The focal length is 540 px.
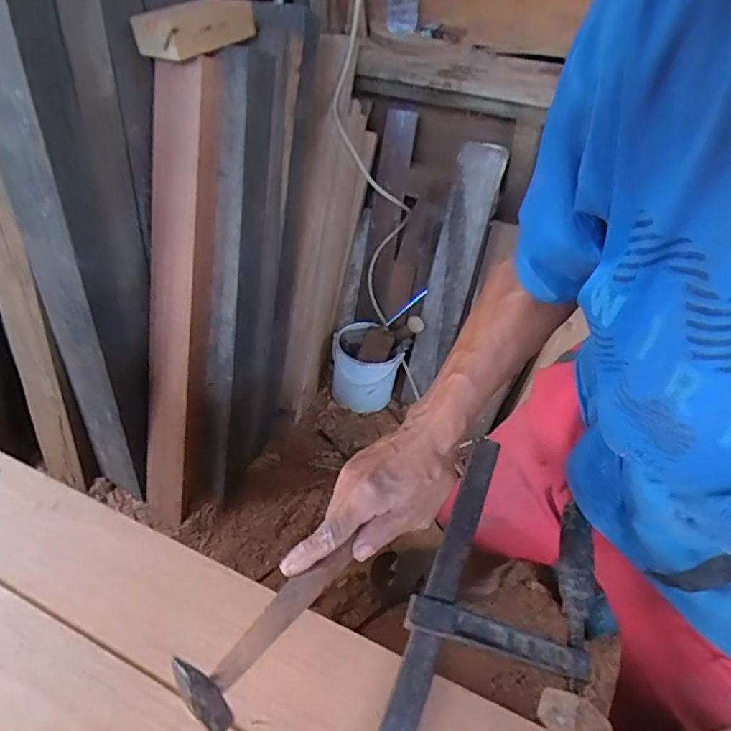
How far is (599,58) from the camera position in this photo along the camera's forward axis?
27.7cm

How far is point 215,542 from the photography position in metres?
1.247

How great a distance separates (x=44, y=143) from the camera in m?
0.854

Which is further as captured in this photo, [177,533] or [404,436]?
[177,533]

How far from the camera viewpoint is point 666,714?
58.3 cm

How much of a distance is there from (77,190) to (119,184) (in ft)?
0.556

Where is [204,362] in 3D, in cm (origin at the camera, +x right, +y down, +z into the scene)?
(-33.8, -0.7, 114.2)

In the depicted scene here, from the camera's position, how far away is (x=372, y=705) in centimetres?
47.2

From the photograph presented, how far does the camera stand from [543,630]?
1.142 m

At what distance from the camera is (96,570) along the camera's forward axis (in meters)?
0.558

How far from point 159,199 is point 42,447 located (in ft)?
2.156

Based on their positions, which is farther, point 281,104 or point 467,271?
point 467,271

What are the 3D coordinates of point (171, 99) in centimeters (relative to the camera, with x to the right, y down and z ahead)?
(-35.6, -48.8, 99.8)

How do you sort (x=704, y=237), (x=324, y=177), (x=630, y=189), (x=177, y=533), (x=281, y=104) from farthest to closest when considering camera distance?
(x=324, y=177) → (x=177, y=533) → (x=281, y=104) → (x=630, y=189) → (x=704, y=237)

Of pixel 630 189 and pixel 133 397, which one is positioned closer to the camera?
pixel 630 189

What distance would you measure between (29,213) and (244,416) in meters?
0.595

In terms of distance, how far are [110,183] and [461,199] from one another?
0.783 m

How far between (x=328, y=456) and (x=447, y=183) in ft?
2.668

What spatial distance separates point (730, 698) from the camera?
50.5cm

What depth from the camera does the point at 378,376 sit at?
1443 mm

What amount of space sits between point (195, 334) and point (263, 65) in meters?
0.537

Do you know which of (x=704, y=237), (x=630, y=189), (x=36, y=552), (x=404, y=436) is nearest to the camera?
(x=704, y=237)

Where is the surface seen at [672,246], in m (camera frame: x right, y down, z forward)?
(0.155, -0.060, 0.274)
